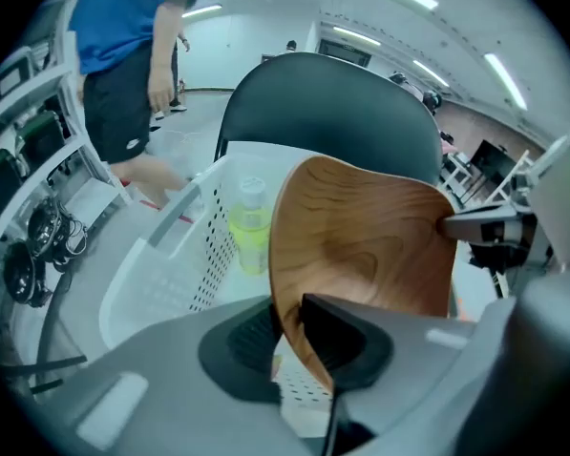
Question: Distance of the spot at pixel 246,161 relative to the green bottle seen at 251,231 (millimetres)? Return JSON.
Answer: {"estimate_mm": 106}

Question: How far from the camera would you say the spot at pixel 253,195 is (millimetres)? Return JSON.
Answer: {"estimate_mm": 135}

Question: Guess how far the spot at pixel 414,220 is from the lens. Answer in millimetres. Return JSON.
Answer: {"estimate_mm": 154}

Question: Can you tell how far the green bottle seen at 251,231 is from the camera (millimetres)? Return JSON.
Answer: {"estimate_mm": 160}

